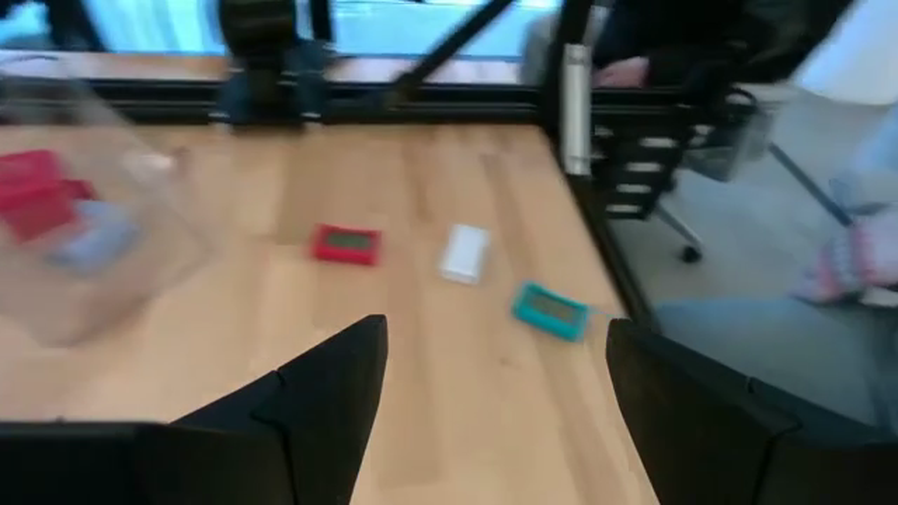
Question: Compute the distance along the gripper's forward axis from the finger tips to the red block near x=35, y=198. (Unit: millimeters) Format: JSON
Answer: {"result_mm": 248}

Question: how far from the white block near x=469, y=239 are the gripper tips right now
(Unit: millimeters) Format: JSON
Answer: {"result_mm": 345}

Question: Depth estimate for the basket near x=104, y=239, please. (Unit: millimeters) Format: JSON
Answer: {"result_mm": 403}

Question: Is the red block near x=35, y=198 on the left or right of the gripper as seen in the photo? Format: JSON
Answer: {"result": "left"}

